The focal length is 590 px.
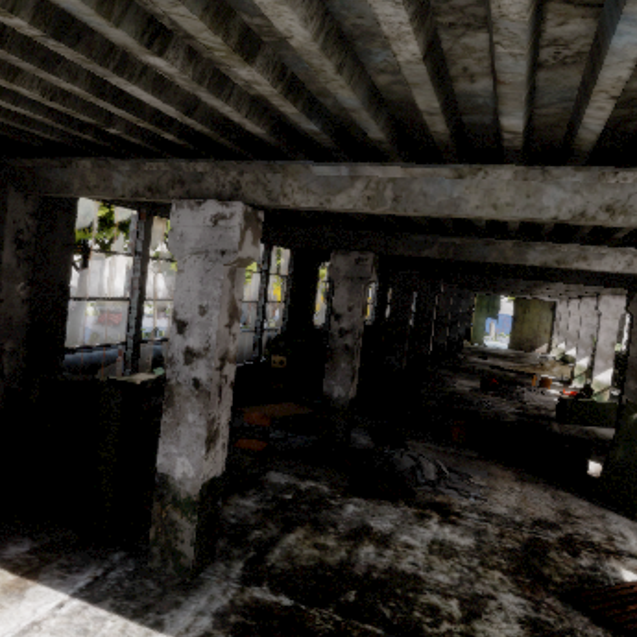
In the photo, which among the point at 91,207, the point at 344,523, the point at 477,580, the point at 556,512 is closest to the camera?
the point at 477,580

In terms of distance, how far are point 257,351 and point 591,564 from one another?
928cm

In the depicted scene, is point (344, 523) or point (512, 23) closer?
point (512, 23)

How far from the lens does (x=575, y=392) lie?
2423 centimetres

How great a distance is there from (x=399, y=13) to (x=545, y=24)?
2.94 feet

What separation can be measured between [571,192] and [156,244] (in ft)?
62.8

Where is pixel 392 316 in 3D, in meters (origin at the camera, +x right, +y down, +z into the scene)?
(2.02, -0.08, 17.52)

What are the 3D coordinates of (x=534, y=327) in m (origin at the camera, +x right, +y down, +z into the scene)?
(15.39, 0.59, 45.37)

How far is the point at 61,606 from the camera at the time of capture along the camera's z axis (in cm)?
526

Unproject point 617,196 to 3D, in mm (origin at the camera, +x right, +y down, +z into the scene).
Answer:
(2301, -965, 4932)

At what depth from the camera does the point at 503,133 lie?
473 centimetres

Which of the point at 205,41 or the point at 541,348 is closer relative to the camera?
the point at 205,41

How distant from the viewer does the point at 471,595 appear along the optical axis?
6789 millimetres

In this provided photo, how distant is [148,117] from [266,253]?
33.5ft

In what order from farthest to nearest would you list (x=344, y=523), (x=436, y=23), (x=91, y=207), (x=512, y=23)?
(x=91, y=207), (x=344, y=523), (x=436, y=23), (x=512, y=23)

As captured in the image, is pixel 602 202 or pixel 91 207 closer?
pixel 602 202

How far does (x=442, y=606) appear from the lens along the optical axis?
644 centimetres

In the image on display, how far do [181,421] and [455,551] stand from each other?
4102 millimetres

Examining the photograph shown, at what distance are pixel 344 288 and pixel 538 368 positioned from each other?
22.7m

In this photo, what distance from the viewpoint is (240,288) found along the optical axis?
6342 millimetres

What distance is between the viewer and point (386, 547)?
7681mm

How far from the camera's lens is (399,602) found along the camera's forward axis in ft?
20.9

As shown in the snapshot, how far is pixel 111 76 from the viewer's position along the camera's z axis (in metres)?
4.00
